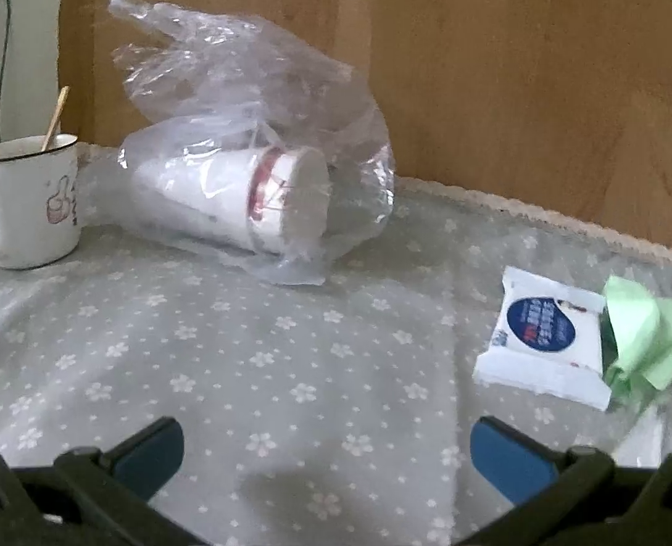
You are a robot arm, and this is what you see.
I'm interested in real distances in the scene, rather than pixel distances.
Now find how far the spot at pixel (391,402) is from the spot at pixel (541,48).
Roughly 0.310 m
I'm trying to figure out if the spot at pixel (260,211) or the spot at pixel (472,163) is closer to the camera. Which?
The spot at pixel (260,211)
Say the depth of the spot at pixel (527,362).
Roughly 0.221 m
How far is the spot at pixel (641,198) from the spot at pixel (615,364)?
Roughly 0.230 m
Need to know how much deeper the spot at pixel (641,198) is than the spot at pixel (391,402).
Roughly 0.157 m
